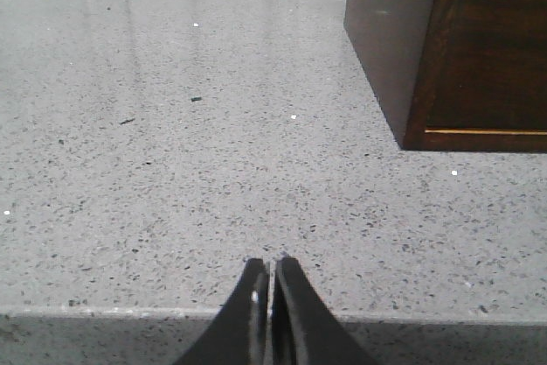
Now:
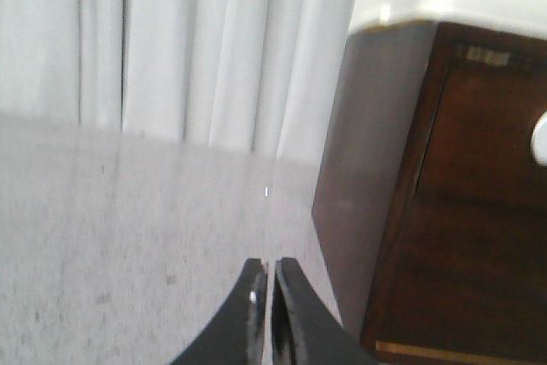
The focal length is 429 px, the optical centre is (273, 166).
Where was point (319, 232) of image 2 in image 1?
[354, 39]
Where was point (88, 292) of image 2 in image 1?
[112, 118]
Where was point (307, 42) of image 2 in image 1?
out of view
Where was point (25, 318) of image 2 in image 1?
[51, 146]
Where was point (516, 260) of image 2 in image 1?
out of view
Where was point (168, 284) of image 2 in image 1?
[193, 103]
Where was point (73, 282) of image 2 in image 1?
[95, 111]
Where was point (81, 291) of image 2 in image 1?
[104, 118]
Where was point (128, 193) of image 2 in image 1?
[140, 27]
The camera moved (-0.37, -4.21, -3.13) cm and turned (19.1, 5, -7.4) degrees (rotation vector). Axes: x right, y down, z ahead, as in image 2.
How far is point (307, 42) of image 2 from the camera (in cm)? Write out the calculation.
In image 1: out of view, so can't triangulate
Depth ≈ 74.0 cm
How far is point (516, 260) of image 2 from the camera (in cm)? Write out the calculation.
In image 1: out of view, so can't triangulate
Depth ≈ 26.6 cm
